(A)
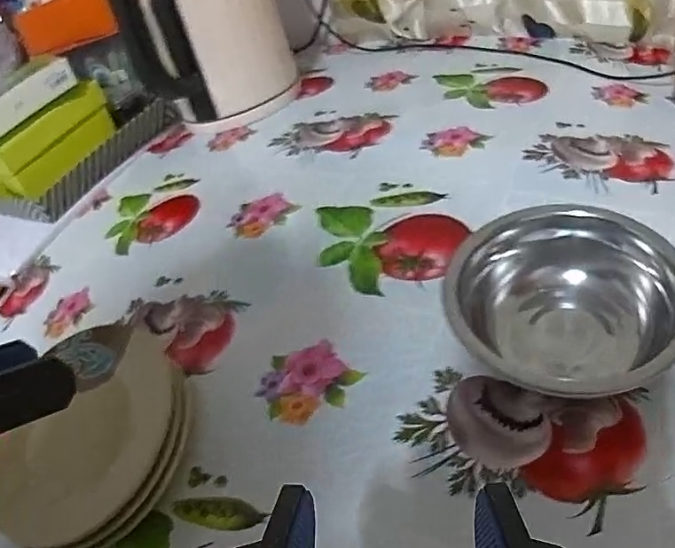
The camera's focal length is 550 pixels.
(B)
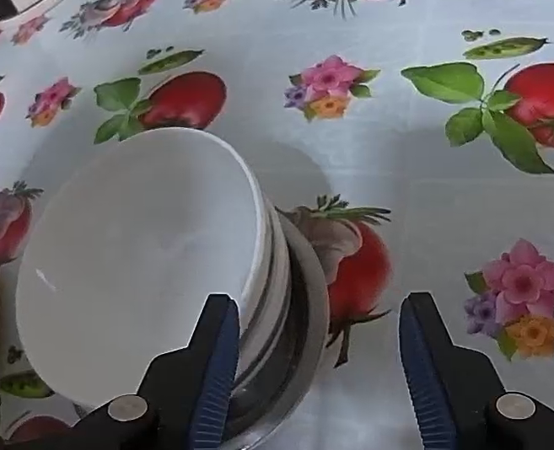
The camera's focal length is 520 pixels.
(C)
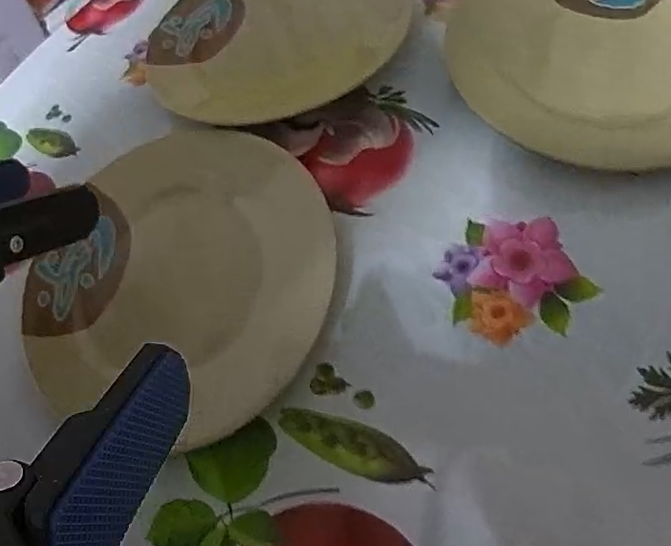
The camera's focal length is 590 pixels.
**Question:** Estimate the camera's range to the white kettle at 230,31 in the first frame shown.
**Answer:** 20.4 inches, roughly.

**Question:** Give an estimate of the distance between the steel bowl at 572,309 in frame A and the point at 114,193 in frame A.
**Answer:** About 18.3 inches.

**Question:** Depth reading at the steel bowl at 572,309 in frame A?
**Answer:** Roughly 11.1 inches.

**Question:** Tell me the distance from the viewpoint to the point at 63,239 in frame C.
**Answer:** Maybe 7.2 inches.

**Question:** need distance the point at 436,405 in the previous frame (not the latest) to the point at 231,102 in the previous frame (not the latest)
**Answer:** About 10.9 inches apart.

